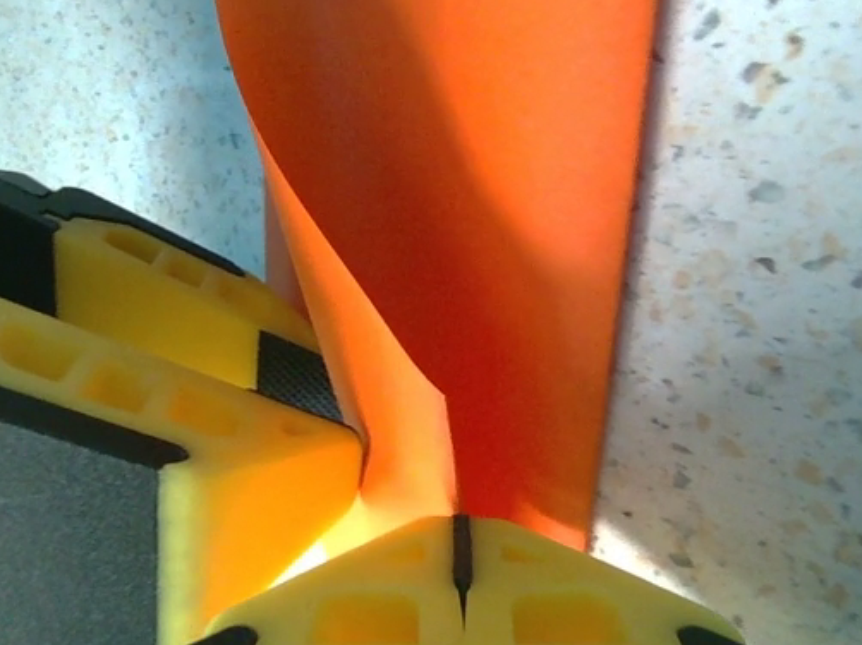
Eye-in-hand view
* **the paper plane at (488, 143) target offset from the jaw tips:** 0.003 m right / 0.050 m up / 0.030 m forward
